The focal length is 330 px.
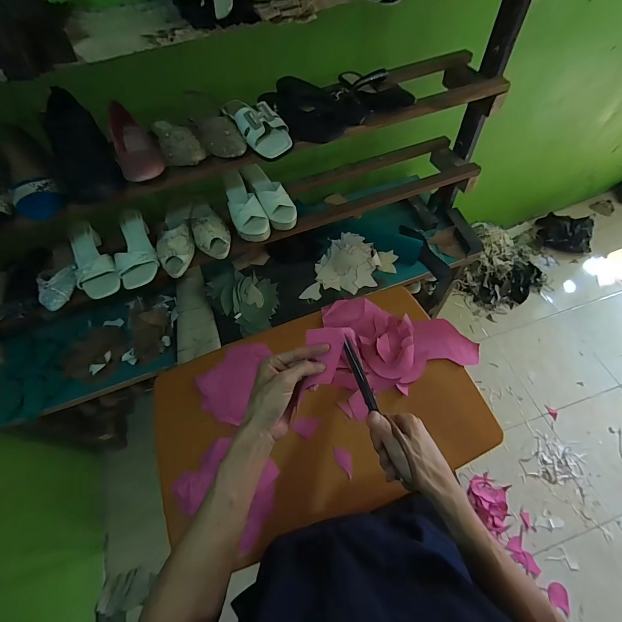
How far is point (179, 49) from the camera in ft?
2.414

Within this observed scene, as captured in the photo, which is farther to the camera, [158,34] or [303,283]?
[303,283]

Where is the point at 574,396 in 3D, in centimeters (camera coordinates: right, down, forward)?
(112.8, 36.5, 140.4)

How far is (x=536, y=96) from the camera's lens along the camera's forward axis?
138.8 centimetres

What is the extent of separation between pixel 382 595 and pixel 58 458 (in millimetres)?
1182

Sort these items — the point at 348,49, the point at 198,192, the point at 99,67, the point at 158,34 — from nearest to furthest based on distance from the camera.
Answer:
1. the point at 158,34
2. the point at 99,67
3. the point at 348,49
4. the point at 198,192

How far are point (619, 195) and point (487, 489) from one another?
2.057m

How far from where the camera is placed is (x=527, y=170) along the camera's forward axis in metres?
1.679

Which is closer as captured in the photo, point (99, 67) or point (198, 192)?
point (99, 67)

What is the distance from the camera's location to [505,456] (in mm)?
1331

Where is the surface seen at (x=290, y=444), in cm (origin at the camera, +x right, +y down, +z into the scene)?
(-4.6, 29.6, 72.7)

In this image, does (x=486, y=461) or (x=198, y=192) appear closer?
(x=198, y=192)

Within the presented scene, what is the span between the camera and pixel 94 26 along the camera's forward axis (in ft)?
1.580

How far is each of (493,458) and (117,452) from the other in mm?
1539

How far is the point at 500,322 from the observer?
1613 millimetres

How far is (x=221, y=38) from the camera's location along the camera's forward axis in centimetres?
76.0

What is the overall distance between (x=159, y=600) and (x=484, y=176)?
6.866 ft

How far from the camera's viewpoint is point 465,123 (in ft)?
3.153

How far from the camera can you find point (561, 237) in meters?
1.765

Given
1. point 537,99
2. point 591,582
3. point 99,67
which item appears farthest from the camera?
point 537,99

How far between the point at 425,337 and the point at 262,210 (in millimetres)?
530

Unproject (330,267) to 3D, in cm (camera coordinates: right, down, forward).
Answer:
(6.3, -14.4, 107.8)

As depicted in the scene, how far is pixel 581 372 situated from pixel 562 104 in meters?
1.146
